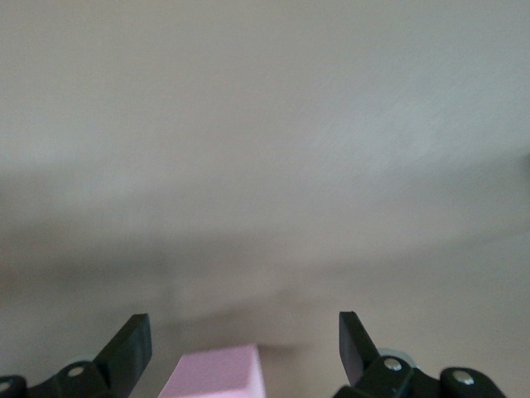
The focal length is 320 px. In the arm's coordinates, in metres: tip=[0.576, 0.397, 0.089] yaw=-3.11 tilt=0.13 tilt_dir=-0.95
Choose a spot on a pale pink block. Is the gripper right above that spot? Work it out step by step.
Pale pink block: at (228, 372)
Where the gripper would land: (260, 275)
Offset right in the image ≈ -0.019 m
Offset up in the image ≈ -0.056 m
Image right, in the arm's axes = (cos(yaw), sin(yaw)) = (cos(-3.11), sin(-3.11)) = (-1.000, -0.032)
Image up, in the arm's axes = (-sin(yaw), cos(yaw)) = (0.032, -1.000)
Move = offset right × image right + offset up × image up = -0.019 × (-1.000, -0.032) + (-0.056) × (0.032, -1.000) = (0.017, 0.057) m
New position = tip + move = (0.576, 0.397) + (0.017, 0.057) = (0.593, 0.454) m
Distance to move = √(0.017² + 0.057²) = 0.059 m
Lined up (within 0.02 m)? 0.059 ≥ 0.02, so no
